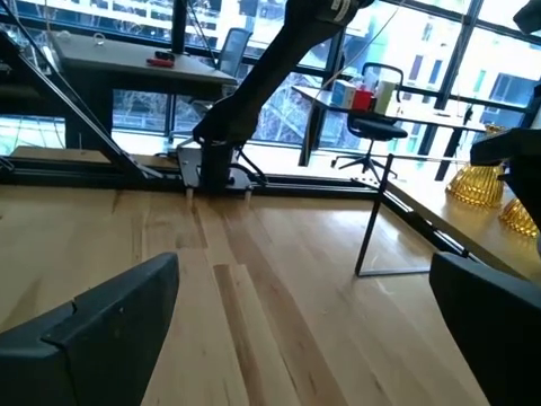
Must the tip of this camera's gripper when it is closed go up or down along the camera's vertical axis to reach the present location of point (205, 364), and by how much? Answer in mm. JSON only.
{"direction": "down", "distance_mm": 132}

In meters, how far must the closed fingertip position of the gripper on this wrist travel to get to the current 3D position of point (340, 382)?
0.29

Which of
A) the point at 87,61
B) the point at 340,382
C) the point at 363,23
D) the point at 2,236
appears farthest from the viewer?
the point at 363,23

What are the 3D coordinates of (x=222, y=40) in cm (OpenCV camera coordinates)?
(-45.4, -154.9, 346.9)

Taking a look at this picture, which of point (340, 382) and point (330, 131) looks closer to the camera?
point (340, 382)

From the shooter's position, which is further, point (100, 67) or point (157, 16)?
point (157, 16)

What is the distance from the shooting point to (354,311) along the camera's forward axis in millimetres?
448

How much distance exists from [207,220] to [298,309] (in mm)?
230

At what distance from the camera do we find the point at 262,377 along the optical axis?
33.7 centimetres

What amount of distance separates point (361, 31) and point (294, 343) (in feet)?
13.51

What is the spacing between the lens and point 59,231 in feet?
1.60

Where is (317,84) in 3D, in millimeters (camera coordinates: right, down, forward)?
(512, -1294, 3961)

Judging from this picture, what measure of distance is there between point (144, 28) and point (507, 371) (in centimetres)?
367.2

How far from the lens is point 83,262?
1.450ft

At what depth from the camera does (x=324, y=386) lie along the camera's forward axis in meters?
0.34

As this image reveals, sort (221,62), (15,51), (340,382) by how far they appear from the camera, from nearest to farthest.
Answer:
(340,382) → (15,51) → (221,62)

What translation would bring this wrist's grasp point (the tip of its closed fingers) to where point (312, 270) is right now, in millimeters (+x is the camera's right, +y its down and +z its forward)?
(48, 76, 407)

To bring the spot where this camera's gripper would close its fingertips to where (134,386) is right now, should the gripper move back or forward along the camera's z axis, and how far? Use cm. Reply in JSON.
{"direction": "back", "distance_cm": 2.9}

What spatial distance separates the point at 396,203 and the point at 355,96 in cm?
183.6

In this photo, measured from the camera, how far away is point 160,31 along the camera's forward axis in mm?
3222

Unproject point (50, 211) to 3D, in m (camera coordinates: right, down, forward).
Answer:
(-0.320, 0.012, 0.531)

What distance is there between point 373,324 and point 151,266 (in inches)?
15.53

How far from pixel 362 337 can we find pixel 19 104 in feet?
3.14

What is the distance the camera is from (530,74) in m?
4.40

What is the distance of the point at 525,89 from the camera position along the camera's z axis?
4472 mm

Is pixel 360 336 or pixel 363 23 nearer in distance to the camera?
pixel 360 336

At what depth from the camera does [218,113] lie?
620 millimetres
